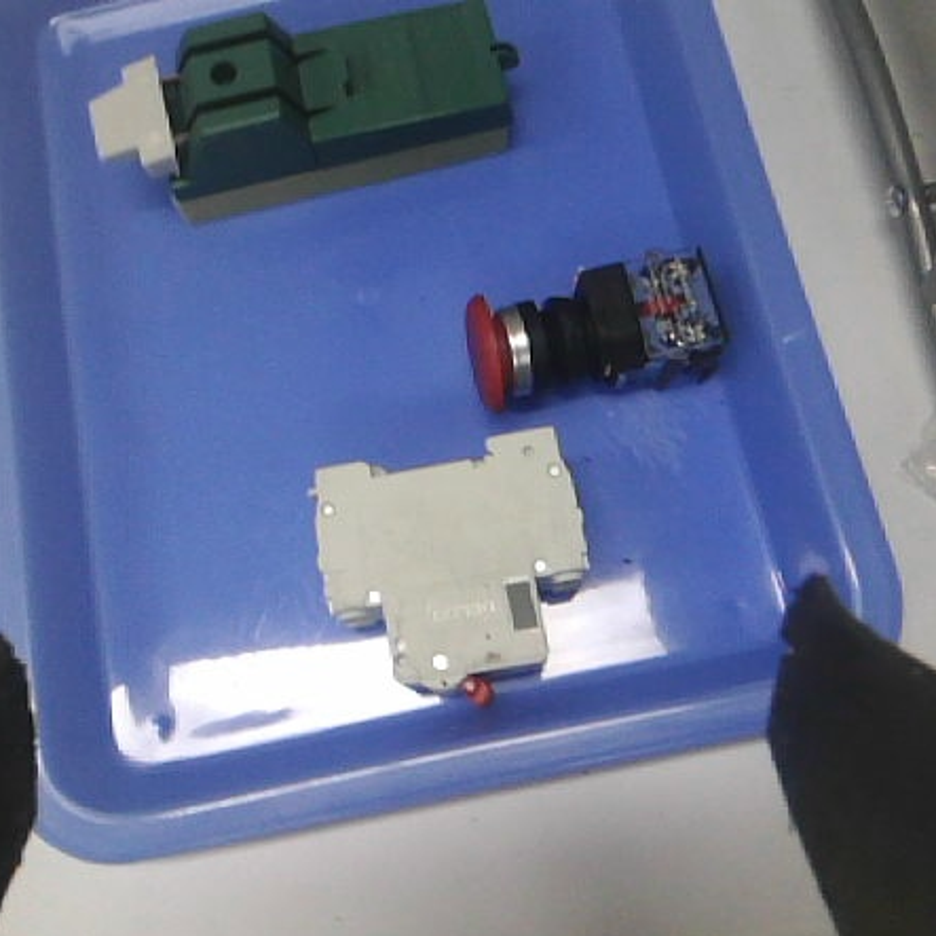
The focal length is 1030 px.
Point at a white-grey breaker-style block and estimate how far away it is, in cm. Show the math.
Position in the image: (453, 554)
Edges: (323, 592), (587, 542)
Span in the image = √((587 − 323)² + (592 − 542)²) = 269 px
Physical span ≈ 7.7 cm
Depth = focal length × physical span / span in the image = 1030 × 7.7 / 269 = 29.5 cm
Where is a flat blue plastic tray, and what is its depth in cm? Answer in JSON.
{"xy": [62, 529], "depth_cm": 33.7}
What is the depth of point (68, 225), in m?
0.380
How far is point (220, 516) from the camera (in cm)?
34.4
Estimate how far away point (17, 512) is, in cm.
32.6
